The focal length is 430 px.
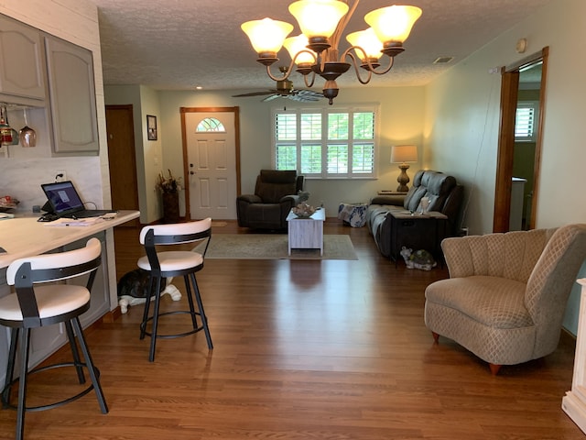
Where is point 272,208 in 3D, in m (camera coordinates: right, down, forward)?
(-0.31, -0.17, 6.47)

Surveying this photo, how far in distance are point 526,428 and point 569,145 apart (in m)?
1.90

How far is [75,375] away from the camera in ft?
8.25

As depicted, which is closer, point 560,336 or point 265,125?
point 560,336

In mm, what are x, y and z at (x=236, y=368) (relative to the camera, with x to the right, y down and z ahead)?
(-336, 881, 2584)

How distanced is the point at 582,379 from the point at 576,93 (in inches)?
72.1

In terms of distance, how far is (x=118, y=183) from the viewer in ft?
23.2

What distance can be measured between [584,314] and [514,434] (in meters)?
0.65

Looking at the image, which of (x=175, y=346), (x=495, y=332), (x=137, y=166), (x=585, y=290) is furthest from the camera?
(x=137, y=166)

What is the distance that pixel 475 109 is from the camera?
4.90 m

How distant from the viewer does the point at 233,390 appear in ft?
7.72

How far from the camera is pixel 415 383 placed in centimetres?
241

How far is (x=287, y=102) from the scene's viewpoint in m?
7.46

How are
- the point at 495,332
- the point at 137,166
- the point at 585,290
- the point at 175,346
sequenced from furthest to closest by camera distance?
the point at 137,166, the point at 175,346, the point at 495,332, the point at 585,290

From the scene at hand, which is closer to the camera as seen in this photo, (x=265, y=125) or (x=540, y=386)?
(x=540, y=386)

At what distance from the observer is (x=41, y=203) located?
10.3 feet

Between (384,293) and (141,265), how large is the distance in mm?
2152

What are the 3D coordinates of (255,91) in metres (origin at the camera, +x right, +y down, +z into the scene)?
(-0.63, -2.19, 7.38)

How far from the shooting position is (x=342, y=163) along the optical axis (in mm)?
7664

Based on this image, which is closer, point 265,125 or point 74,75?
point 74,75

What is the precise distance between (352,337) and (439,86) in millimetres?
4747

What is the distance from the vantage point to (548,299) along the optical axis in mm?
2365

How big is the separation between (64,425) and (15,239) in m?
0.95
